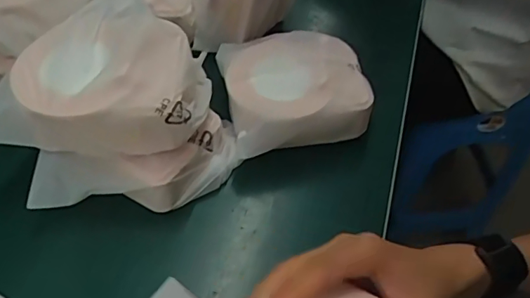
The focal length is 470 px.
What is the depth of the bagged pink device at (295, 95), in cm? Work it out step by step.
Edges: (229, 108), (368, 80)
Real size ≈ 14.2 cm
Size in pixels = √((368 - 229)² + (108 - 80)²) = 142 px
Distance from the camera = focal length · real size / size in pixels = 470 · 14.2 / 142 = 47.0 cm
